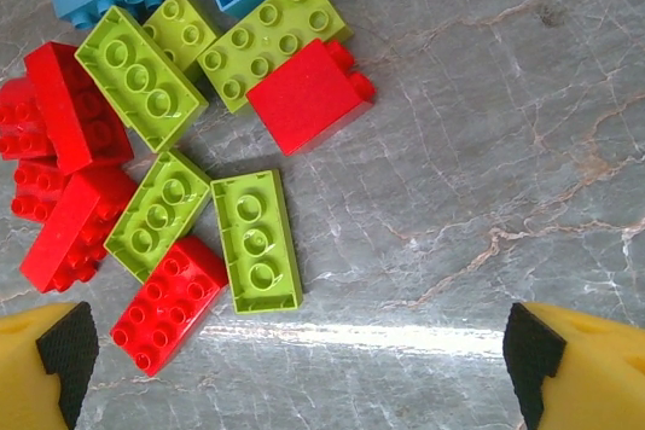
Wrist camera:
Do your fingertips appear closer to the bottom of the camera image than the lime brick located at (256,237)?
yes
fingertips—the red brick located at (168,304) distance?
153 mm
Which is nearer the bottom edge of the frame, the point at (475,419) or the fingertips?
the point at (475,419)
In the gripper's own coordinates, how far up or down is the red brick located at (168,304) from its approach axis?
95 mm down
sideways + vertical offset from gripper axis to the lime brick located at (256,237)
20 mm left, 63 mm down
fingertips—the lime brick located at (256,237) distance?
131 mm
